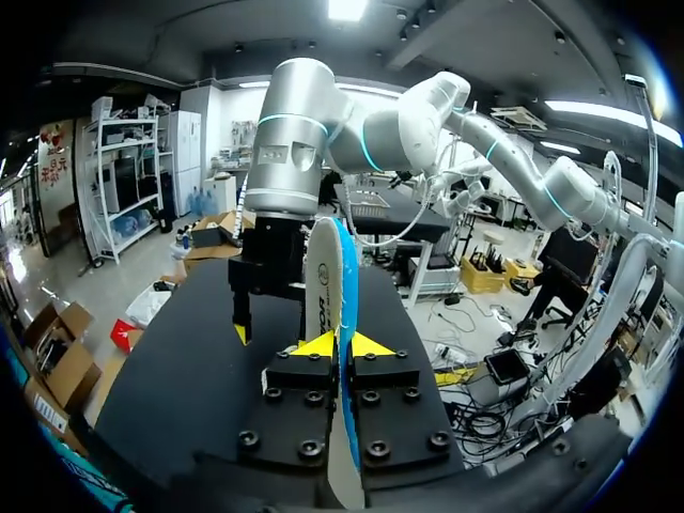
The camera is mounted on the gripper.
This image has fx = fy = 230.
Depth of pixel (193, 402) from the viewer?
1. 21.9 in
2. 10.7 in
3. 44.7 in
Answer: 2
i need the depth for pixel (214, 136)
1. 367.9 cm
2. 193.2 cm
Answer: 1
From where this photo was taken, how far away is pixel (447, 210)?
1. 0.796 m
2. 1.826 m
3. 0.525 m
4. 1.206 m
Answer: 2
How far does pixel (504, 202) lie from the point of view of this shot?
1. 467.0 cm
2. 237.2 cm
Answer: 1
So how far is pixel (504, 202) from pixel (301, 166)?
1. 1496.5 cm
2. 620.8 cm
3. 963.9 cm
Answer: 2
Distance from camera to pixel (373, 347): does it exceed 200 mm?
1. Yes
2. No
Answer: 2
